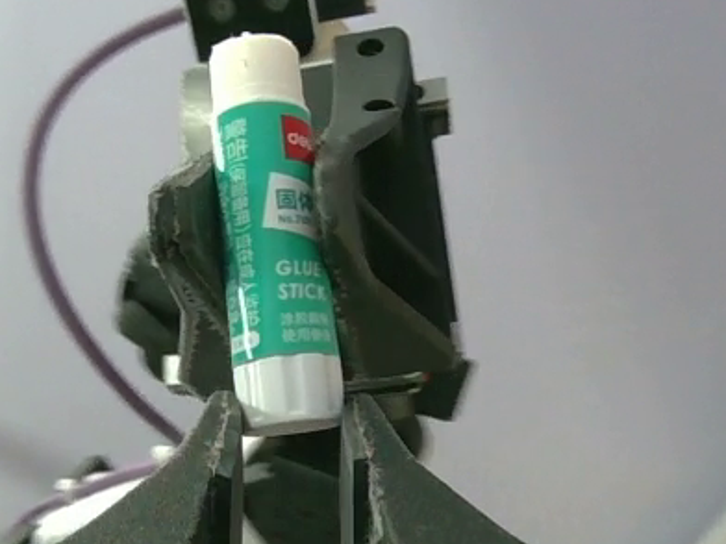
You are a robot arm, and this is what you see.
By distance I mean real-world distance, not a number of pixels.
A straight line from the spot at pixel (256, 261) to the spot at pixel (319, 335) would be 17 millimeters long.
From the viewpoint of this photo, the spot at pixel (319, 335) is 136 millimeters away.
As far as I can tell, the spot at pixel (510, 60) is 734 millimeters from the camera.
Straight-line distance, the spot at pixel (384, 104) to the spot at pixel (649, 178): 584 millimeters.
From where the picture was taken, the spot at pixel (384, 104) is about 211 millimeters away.
